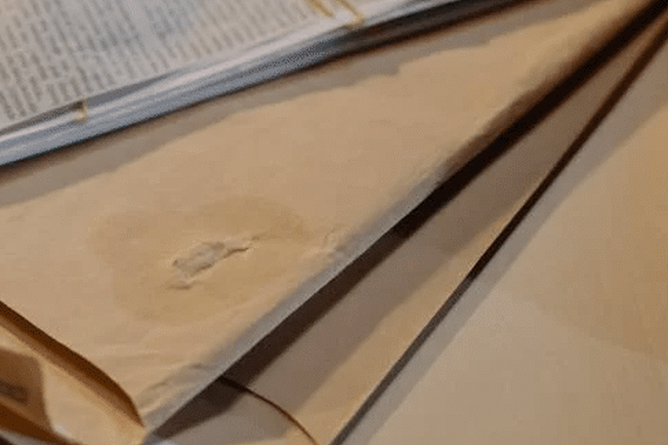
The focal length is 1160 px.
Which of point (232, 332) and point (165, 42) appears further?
point (165, 42)

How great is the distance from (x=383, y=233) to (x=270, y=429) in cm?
7

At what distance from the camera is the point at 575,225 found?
38cm

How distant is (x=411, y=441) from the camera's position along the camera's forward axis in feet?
1.10

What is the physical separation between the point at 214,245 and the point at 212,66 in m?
0.07

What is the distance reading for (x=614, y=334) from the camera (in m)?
0.35

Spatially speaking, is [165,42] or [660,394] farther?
[165,42]

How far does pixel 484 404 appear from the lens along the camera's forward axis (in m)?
0.34

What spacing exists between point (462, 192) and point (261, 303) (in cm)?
9

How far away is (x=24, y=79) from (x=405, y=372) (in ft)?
0.54

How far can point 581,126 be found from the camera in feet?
1.34

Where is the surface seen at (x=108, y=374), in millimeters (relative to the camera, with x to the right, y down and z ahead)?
(-63, 42, 333)

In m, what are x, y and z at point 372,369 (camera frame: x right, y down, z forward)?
(0.01, 0.04, 0.34)

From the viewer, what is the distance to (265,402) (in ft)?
1.12

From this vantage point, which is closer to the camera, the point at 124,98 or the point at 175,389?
the point at 175,389

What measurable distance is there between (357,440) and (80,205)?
0.39 ft

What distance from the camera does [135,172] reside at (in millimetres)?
388

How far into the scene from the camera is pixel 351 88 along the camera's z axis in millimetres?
409

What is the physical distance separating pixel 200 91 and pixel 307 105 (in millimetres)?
38

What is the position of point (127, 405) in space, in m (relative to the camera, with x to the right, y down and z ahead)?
(-0.06, 0.05, 0.33)

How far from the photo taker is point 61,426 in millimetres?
324
